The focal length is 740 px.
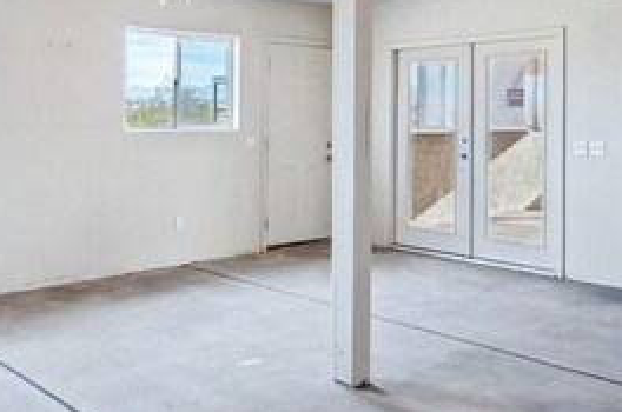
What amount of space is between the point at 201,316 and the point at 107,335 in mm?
694

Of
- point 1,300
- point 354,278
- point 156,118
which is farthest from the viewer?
point 156,118

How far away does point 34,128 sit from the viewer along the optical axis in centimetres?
574

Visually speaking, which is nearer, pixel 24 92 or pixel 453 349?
pixel 453 349

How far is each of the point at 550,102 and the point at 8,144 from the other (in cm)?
449

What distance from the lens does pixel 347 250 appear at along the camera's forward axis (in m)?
3.87

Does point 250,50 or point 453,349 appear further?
point 250,50

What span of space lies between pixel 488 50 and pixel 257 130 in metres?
2.36

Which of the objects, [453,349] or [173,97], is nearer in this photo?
[453,349]

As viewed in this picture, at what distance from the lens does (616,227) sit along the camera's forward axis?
6051mm

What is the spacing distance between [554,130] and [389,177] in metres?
1.89

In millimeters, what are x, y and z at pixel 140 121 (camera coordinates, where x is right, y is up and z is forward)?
(-1525, 766, 6463)

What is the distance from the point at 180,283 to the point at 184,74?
6.55 ft

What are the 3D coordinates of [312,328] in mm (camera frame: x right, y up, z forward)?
(1, -765, 4859)

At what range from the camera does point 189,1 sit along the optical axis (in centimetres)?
656

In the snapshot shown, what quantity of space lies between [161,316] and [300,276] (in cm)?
156

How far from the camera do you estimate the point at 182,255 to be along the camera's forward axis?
684cm

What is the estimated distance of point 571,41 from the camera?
6167mm

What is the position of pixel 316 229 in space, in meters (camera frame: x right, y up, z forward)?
(0.05, -0.23, 8.07)

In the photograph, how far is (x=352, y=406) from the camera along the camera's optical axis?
3637 millimetres

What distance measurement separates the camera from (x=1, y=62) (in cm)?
550

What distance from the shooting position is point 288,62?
7493 millimetres

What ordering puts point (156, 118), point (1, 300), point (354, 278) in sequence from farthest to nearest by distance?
point (156, 118), point (1, 300), point (354, 278)
